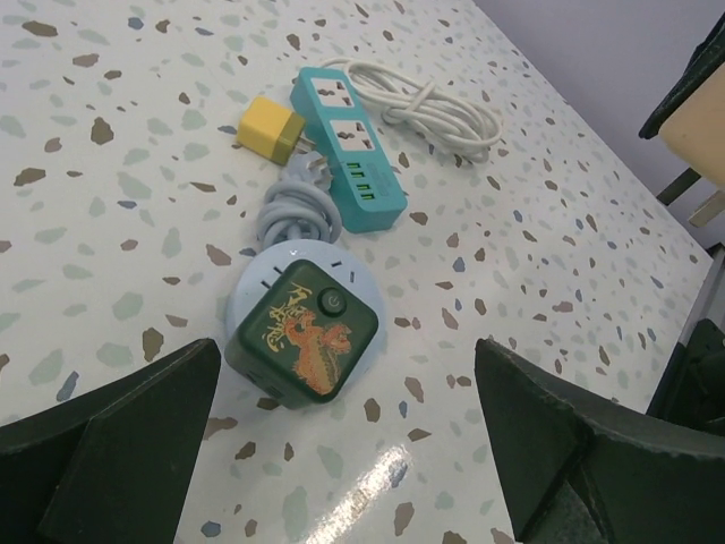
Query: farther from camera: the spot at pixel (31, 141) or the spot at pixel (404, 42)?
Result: spot at pixel (404, 42)
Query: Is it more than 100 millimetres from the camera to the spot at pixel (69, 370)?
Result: yes
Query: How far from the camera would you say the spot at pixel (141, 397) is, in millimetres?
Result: 97
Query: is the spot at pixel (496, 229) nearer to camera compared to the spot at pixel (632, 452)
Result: no
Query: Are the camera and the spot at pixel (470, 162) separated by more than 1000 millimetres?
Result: no
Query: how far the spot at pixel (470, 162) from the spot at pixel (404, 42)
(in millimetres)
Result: 189
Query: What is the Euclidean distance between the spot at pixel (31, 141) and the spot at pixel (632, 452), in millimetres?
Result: 361
